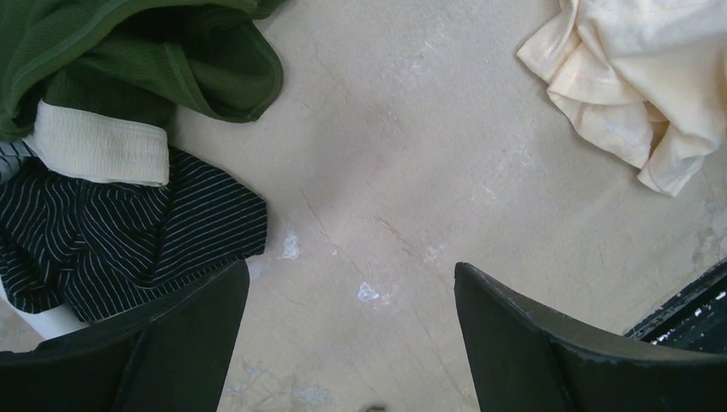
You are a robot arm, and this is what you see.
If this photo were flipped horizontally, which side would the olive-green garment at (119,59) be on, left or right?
Right.
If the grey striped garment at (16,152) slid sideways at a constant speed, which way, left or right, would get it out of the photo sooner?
Left.
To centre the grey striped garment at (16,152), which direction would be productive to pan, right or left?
Left.
